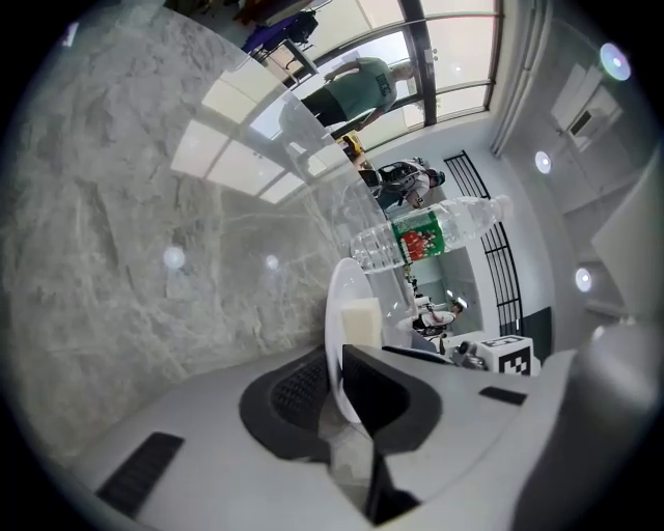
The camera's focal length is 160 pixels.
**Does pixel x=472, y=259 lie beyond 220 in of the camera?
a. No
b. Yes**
a.

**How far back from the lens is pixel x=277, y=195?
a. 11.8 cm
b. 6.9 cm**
a.

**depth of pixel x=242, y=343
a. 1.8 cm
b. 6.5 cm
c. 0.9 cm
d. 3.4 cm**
b.

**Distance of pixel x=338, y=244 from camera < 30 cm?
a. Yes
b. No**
a.

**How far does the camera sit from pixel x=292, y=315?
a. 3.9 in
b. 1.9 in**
a.

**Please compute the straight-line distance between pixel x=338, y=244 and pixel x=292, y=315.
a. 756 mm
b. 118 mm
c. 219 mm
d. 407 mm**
b.

